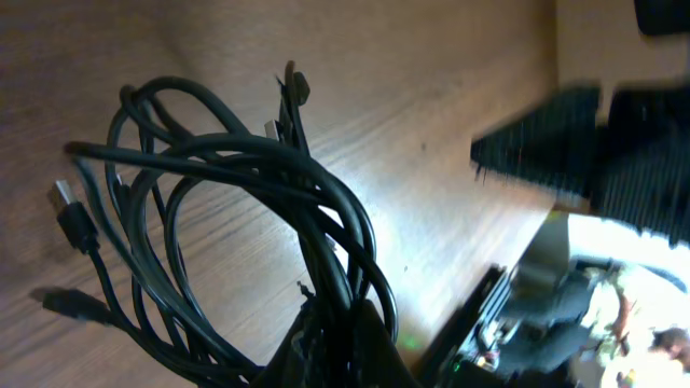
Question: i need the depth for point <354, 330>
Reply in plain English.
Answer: Roughly 76 millimetres.

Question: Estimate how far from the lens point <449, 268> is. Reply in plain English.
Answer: It's 483 millimetres away.

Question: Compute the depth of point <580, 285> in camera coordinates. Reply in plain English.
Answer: About 2373 millimetres from the camera.

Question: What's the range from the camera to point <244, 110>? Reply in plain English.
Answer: Looks like 254 millimetres.

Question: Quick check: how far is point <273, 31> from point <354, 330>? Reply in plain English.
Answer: Close to 246 millimetres.

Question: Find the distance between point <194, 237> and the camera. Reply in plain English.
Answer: It's 240 millimetres away.

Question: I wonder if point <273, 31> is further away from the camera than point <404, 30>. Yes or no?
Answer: no

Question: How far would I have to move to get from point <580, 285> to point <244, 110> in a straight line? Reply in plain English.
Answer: approx 2789 millimetres

